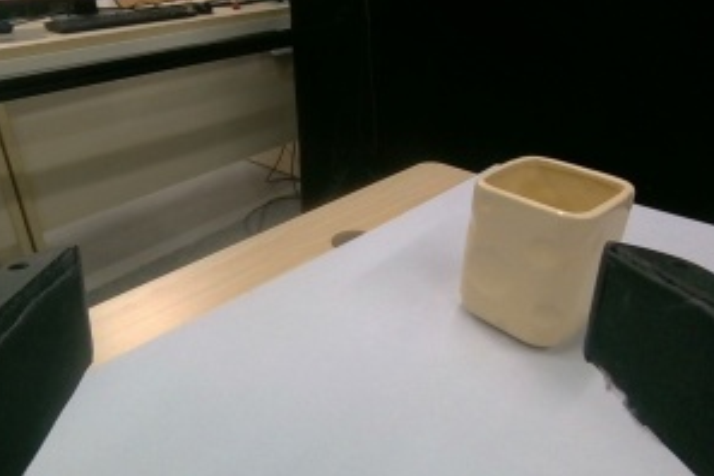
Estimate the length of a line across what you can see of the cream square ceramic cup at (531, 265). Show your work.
Physical span ≈ 13.2 cm
Edge pixels: (511, 333), (563, 163)
Span in pixels = √((563 - 511)² + (333 - 163)²) = 178 px
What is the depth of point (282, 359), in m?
0.369
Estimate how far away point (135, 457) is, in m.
0.301
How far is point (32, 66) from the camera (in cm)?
95.5
